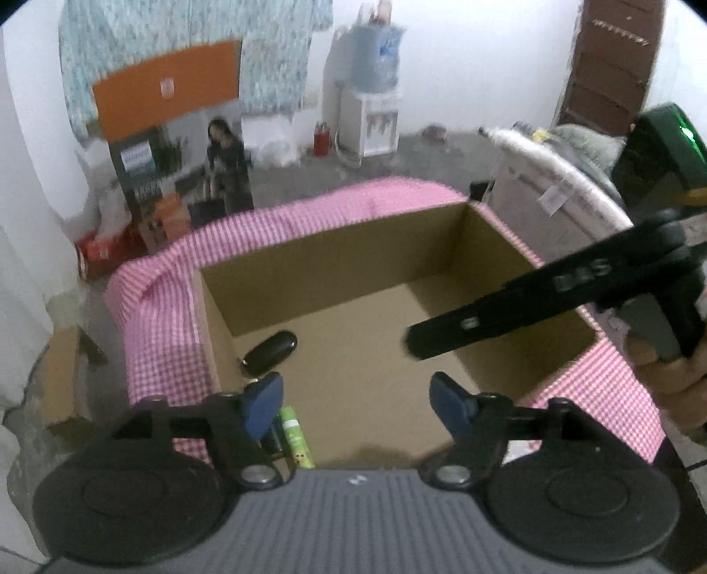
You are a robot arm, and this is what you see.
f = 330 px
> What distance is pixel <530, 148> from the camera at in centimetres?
63.3
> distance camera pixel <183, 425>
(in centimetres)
8.4
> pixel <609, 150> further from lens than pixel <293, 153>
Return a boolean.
false
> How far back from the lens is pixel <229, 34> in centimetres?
109.3
